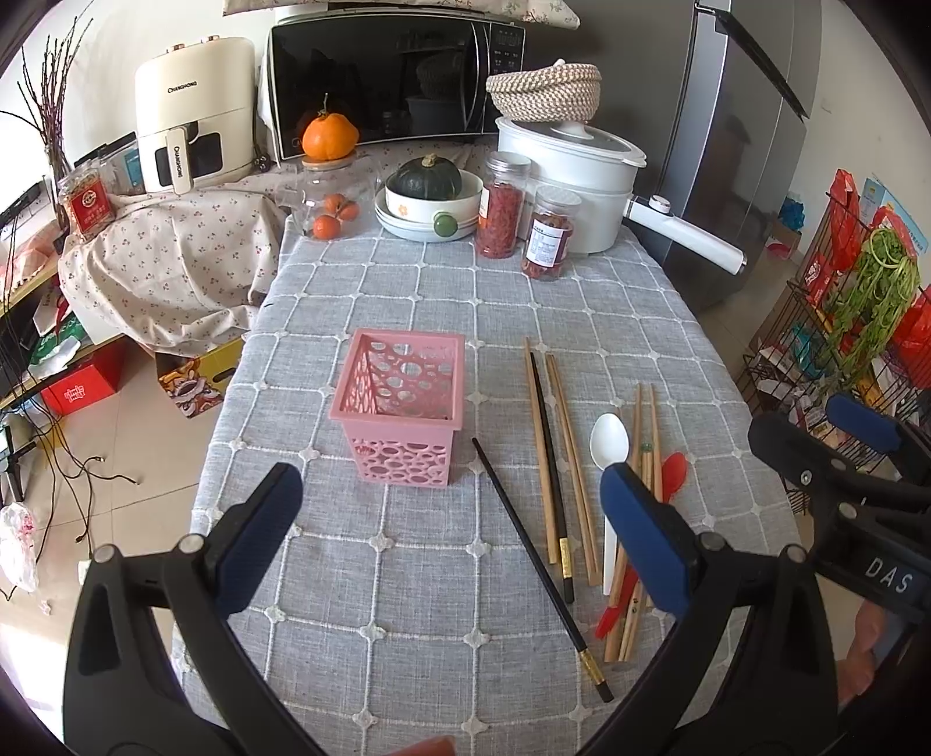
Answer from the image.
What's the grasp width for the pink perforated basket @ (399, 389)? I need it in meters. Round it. about 0.08 m
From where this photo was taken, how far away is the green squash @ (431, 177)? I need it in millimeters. about 459 mm
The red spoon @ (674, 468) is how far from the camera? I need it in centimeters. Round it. about 28 cm
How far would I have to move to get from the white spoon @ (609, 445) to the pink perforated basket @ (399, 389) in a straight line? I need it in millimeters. about 190 mm
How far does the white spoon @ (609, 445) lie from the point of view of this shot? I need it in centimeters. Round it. about 29 cm
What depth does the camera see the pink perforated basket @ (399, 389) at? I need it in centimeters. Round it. about 28 cm
